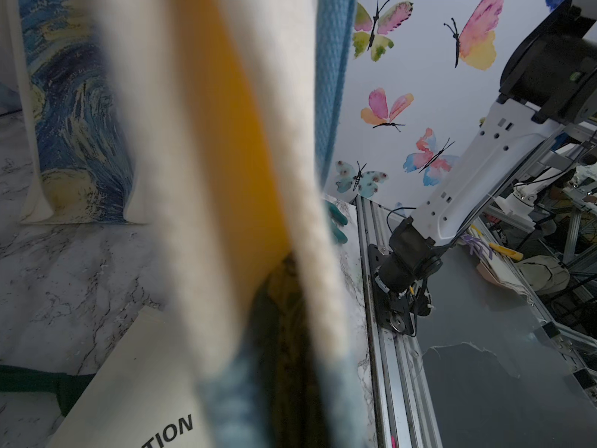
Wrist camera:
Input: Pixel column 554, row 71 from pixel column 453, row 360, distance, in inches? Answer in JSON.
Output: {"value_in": 16.6}
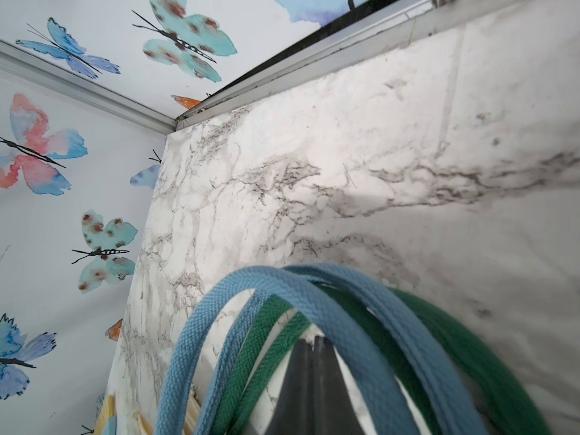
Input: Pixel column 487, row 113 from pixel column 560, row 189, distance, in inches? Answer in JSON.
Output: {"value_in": 1.6}
